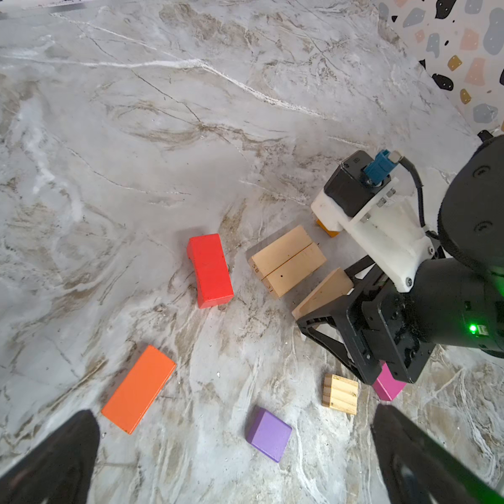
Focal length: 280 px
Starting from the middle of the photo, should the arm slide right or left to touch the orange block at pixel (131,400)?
left
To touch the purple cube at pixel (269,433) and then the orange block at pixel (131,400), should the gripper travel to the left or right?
left
